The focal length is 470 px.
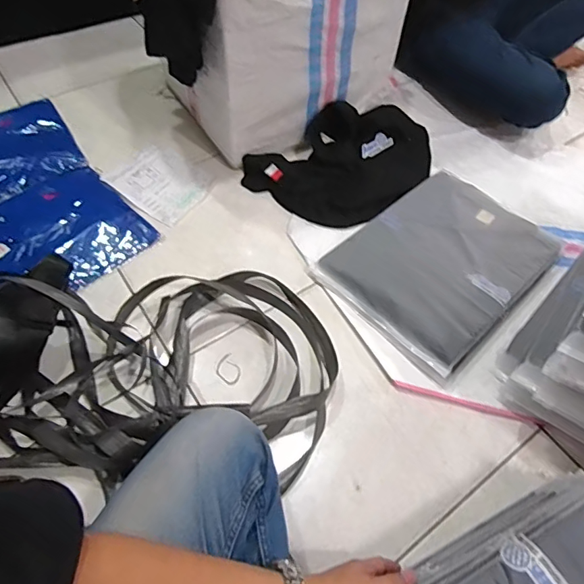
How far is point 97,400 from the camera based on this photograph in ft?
2.294

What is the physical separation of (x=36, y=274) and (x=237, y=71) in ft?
1.526

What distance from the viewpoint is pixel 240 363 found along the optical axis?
75.1 centimetres

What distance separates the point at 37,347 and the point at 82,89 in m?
0.753

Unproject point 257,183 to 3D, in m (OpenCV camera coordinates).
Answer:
(-0.071, -0.226, 0.964)

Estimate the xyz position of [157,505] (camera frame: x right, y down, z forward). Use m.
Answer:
(-0.134, 0.213, 0.488)

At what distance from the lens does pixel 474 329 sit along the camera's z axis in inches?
29.57

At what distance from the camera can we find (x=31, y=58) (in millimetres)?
1203

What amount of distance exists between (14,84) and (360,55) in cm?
87.9

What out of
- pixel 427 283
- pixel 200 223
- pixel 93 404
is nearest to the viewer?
pixel 93 404

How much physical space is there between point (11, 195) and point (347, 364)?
2.352 feet

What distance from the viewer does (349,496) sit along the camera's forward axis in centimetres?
64.4

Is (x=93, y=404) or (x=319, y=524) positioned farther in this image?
(x=93, y=404)

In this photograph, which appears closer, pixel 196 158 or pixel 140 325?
pixel 140 325

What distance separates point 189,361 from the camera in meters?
0.735

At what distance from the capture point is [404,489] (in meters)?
0.654

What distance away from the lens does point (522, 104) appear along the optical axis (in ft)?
3.409

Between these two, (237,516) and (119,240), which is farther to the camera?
(119,240)

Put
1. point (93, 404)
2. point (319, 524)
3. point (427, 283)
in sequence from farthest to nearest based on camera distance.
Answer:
point (427, 283) → point (93, 404) → point (319, 524)

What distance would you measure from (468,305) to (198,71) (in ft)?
2.121

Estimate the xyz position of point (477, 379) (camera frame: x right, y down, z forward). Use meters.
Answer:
(0.293, 0.136, 0.743)

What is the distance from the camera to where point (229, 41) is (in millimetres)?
753

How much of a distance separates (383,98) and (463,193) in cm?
29.4
